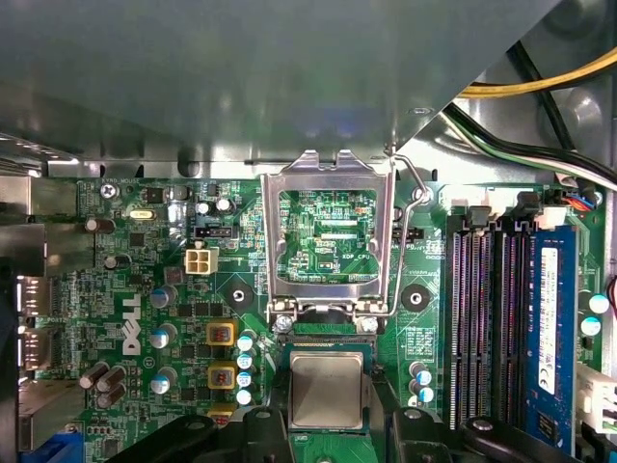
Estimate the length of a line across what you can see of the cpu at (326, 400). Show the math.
Actual size ≈ 3.0 cm
Edges: (326, 353), (326, 427)
Apparent size = 427 - 353 = 74 px
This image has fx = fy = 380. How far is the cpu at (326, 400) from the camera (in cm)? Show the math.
Depth = focal length · actual size / apparent size = 380 · 3.0 / 74 = 15.4 cm
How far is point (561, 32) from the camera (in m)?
0.170
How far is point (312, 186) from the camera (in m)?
0.141
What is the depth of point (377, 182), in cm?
13.8
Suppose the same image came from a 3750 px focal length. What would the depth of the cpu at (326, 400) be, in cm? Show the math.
Depth = focal length · actual size / apparent size = 3750 · 3.0 / 74 = 152.0 cm
